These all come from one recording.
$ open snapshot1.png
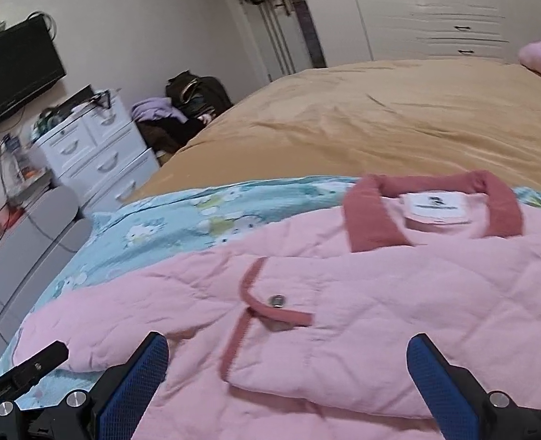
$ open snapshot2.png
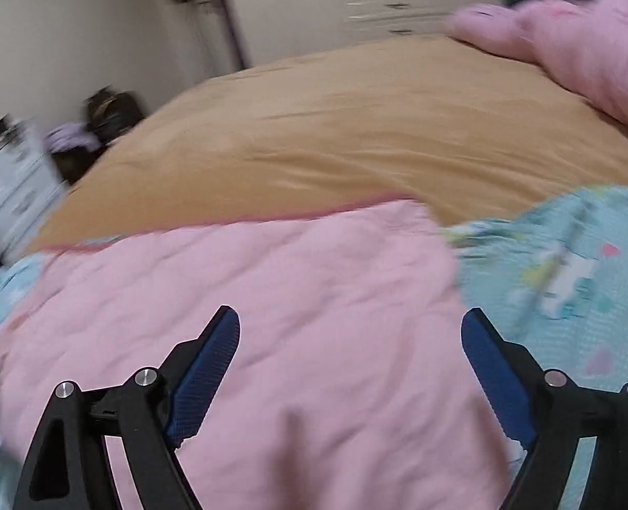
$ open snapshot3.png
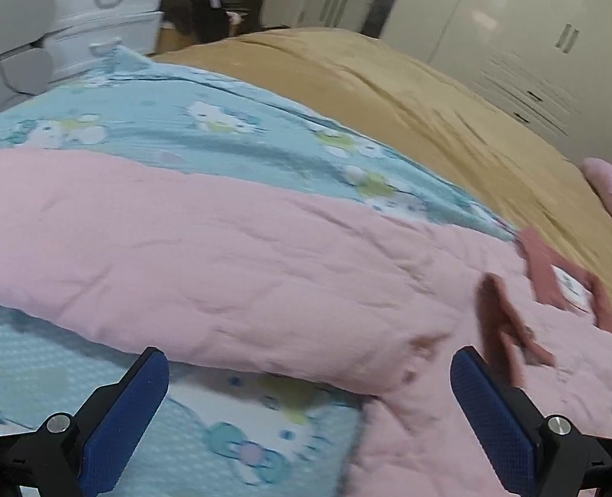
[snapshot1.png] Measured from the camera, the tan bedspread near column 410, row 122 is 594 mm away.
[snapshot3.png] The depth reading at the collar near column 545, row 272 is 353 mm.
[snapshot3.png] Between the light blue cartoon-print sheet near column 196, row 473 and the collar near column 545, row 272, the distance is 419 mm.
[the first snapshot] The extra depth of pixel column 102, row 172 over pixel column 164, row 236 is 812 mm.
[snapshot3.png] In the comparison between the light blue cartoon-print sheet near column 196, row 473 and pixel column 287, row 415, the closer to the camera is the light blue cartoon-print sheet near column 196, row 473.
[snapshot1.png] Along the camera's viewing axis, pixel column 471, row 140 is 464 mm out.
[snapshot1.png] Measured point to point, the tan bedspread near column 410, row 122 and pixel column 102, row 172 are 1383 mm apart.
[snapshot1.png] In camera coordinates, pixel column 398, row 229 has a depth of 308 mm.
